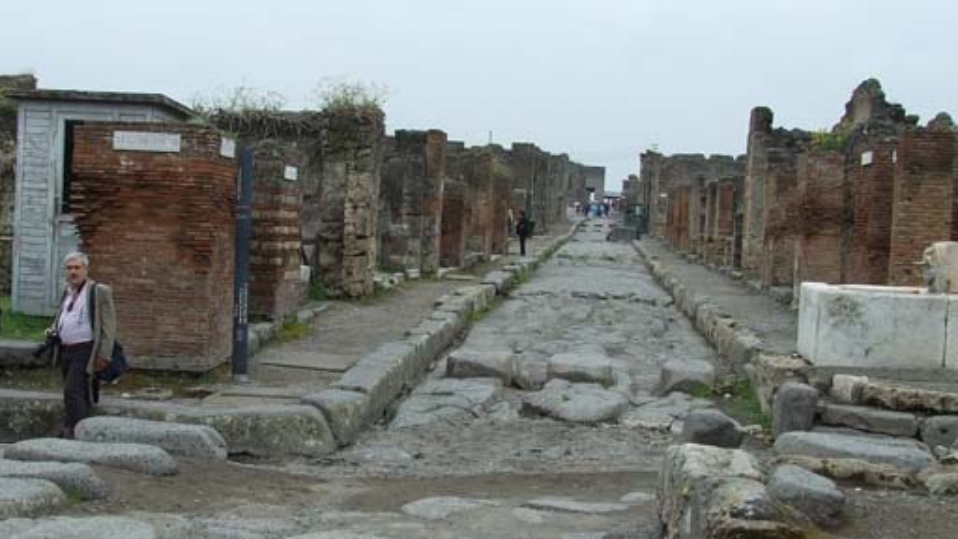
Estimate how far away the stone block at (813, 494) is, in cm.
560.2
